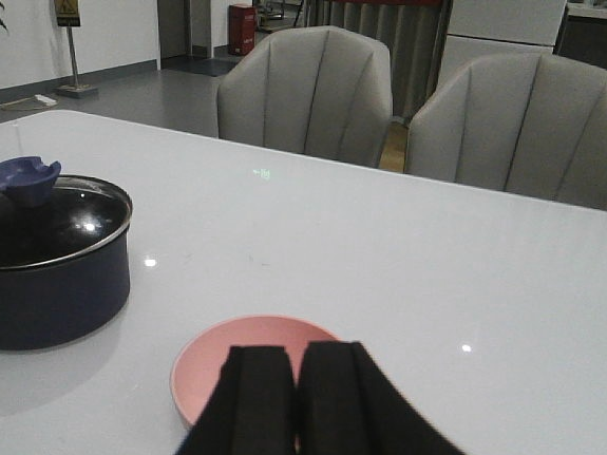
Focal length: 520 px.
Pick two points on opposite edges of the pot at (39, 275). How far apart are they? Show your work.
True span ≈ 17.2 cm
Opposite edges: (40, 159), (40, 347)
Span in the image = 347 - 159 = 188 px
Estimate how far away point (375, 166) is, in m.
1.313
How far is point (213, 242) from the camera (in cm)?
65.7
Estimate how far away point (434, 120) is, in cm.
122.0
